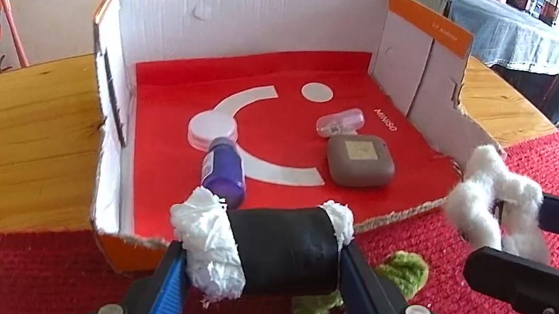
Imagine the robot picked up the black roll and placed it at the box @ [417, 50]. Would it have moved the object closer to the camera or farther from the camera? Farther
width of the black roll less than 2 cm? No
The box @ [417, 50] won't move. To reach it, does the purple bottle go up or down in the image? Up
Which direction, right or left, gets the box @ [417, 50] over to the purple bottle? Left
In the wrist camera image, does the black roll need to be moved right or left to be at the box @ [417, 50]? Right
